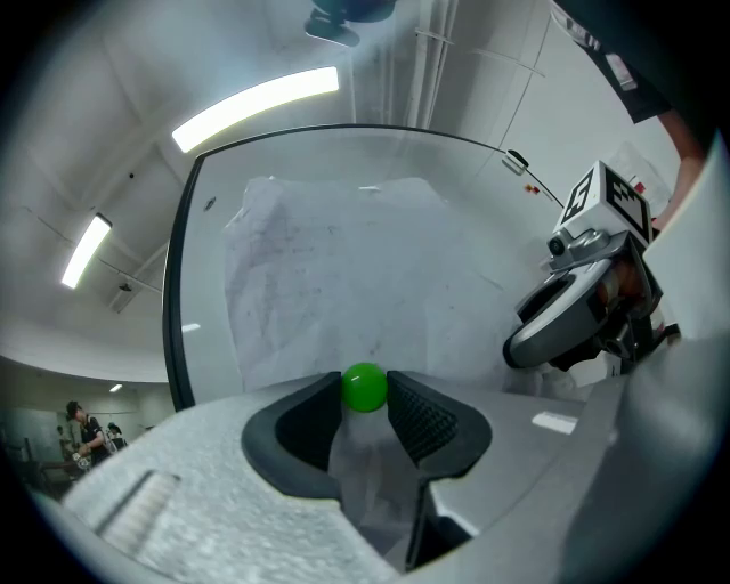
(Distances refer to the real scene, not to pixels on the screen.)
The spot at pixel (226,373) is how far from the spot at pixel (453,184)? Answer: It comes to 38.2 cm.
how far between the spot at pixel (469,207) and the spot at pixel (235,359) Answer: About 33.7 cm.
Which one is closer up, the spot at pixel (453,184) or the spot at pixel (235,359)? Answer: I'd say the spot at pixel (235,359).
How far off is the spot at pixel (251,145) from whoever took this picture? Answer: Maybe 23.7 cm.
